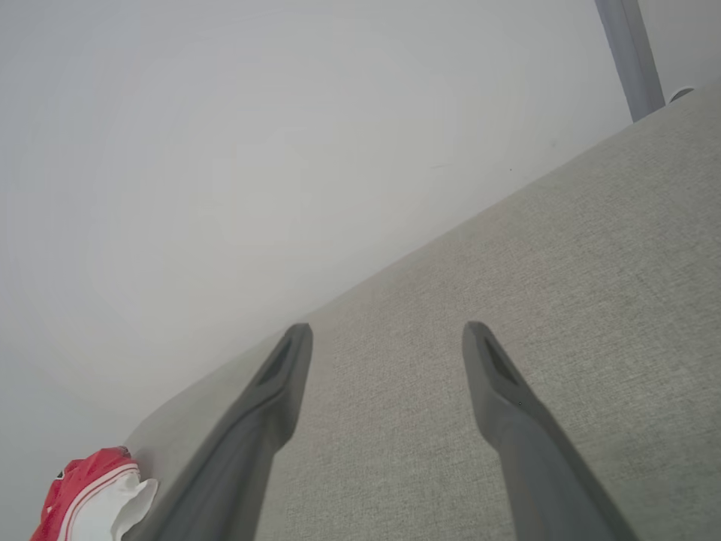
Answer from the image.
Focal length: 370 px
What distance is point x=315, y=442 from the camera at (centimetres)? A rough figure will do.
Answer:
29 centimetres, roughly.
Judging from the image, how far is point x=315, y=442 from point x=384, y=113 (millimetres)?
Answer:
I get 428 millimetres.
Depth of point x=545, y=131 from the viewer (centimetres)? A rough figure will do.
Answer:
About 51 centimetres.
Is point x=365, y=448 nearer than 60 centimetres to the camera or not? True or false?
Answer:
True.
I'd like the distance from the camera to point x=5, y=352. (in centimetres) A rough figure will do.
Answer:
It's about 80 centimetres away.
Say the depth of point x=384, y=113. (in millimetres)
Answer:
Somewhere near 520 millimetres.
